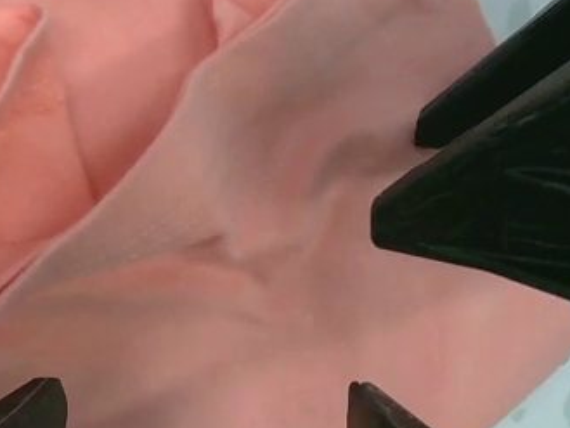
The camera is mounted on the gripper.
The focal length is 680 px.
Give me the fingertip distance to the cloth at (196,208). No need to be exact. 5 cm
